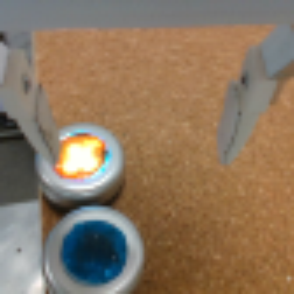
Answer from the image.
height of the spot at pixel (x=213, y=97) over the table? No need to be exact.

0 inches

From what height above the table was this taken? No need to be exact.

11 inches

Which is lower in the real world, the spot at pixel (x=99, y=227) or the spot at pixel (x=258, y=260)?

the spot at pixel (x=258, y=260)

